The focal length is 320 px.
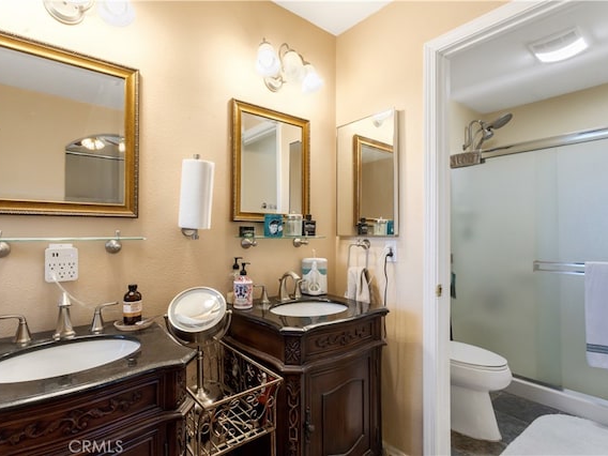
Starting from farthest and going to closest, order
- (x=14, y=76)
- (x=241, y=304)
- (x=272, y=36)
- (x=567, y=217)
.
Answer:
(x=567, y=217) > (x=272, y=36) > (x=241, y=304) > (x=14, y=76)

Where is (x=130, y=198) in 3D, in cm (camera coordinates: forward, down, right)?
(129, -12, -71)

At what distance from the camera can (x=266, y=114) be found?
1747 mm

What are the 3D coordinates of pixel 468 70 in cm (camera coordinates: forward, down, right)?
(229, -110, 114)

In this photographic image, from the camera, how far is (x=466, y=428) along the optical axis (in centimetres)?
199

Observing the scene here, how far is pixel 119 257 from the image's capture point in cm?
128

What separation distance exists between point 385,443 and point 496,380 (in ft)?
2.50

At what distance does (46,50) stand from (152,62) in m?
0.37

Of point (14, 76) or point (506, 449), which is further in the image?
point (506, 449)

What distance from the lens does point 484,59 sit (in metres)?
2.16

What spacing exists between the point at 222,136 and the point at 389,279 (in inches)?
45.2

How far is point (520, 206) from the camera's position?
264cm

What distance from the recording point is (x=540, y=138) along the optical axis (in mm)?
2601

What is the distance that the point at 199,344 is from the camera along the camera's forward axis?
1.26 m

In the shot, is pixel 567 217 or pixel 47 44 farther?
pixel 567 217

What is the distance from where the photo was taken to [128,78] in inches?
51.2

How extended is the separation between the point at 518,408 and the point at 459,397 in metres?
0.63

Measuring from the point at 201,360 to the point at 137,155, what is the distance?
34.4 inches

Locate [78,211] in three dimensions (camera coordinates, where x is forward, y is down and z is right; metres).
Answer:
(1.18, -0.06, -0.85)

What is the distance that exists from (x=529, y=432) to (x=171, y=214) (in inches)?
95.1

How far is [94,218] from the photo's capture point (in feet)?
4.04

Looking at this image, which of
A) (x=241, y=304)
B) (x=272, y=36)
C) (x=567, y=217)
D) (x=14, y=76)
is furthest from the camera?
(x=567, y=217)
